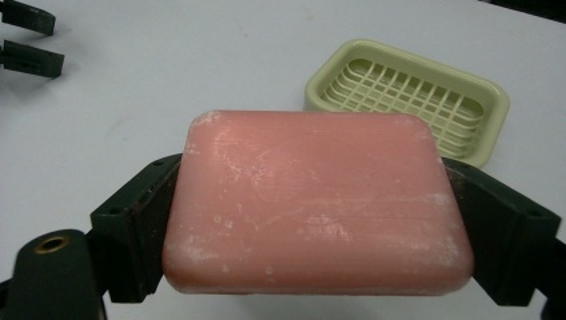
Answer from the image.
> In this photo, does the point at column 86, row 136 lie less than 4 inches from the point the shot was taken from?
no
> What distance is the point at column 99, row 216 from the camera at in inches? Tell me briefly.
That's 2.5 inches.
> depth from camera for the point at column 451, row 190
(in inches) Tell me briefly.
Estimated at 3.2 inches.
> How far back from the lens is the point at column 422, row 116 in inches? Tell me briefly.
I'd say 8.1 inches.
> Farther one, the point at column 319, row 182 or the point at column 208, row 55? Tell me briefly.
My answer is the point at column 208, row 55.
